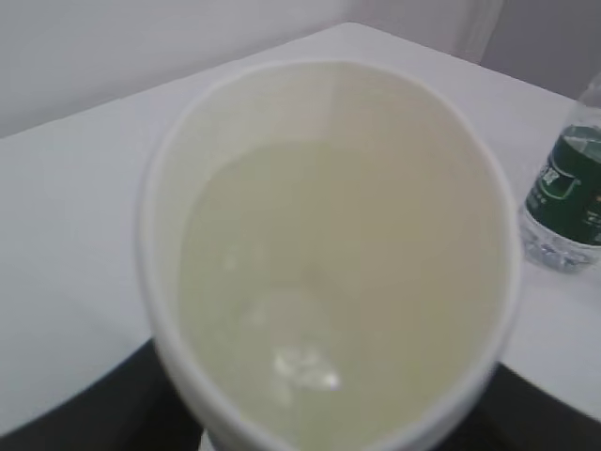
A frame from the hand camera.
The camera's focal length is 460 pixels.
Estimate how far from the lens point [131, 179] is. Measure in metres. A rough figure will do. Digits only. 0.29
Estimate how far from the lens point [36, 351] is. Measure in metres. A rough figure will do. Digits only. 0.19
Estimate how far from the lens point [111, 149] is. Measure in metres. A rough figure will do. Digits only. 0.31
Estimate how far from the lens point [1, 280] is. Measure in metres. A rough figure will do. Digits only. 0.22
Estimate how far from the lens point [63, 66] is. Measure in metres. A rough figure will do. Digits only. 0.34
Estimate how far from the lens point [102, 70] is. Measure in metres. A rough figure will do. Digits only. 0.36
